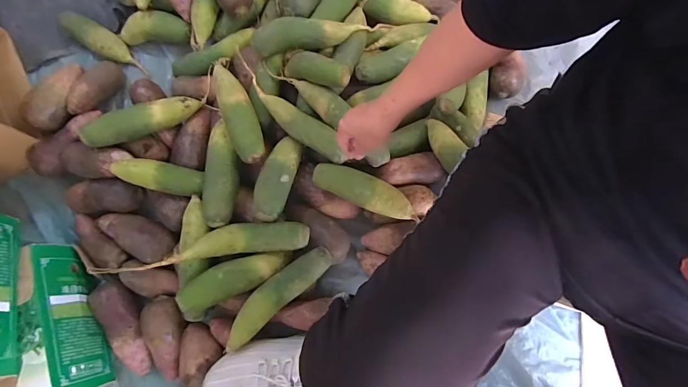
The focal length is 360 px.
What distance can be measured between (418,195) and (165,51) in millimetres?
679

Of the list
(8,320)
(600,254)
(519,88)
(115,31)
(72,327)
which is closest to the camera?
(600,254)

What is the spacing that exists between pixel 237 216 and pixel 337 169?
0.20 meters

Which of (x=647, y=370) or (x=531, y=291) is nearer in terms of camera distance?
(x=531, y=291)

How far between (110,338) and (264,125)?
0.48 meters

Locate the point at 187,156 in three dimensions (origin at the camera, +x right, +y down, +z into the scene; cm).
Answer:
(-30.5, -7.1, 69.7)

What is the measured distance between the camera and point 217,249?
60.0 centimetres

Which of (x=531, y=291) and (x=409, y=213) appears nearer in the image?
(x=531, y=291)

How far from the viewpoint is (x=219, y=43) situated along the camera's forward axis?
772 millimetres

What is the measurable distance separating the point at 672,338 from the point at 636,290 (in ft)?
0.25

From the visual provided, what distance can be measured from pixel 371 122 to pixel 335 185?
7.02 inches

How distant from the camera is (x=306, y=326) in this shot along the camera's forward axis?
2.039 feet

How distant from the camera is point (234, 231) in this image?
60.8 cm

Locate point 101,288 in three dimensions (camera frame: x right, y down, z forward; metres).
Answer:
(-0.452, 0.176, 0.669)

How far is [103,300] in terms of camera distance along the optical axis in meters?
0.66

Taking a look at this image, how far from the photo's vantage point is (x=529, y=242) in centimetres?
33.8

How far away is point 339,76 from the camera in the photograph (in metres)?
0.61

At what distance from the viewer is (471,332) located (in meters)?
0.29

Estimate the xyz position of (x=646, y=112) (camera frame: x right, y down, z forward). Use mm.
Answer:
(180, -48, 214)

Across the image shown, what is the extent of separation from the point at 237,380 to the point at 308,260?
0.701 feet

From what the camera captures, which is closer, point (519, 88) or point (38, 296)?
point (38, 296)

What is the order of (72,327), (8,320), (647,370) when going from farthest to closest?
1. (72,327)
2. (8,320)
3. (647,370)

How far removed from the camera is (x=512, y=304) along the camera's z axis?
316 millimetres
